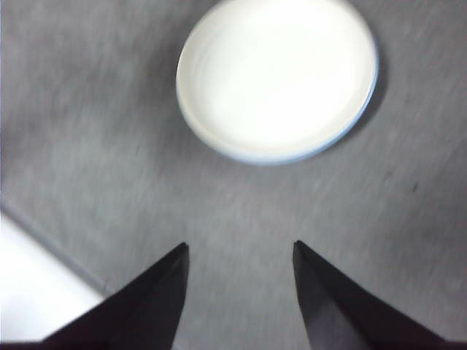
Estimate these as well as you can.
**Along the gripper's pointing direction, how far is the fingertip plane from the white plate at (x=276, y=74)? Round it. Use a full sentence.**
The axial distance from the jaws to the white plate at (x=276, y=74) is 28 cm.

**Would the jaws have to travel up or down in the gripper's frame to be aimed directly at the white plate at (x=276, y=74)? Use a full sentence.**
For pointing at the white plate at (x=276, y=74), the required vertical shift in gripper coordinates is up.

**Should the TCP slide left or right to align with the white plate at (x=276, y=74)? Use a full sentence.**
Relative to the end effector, the white plate at (x=276, y=74) falls on the right.

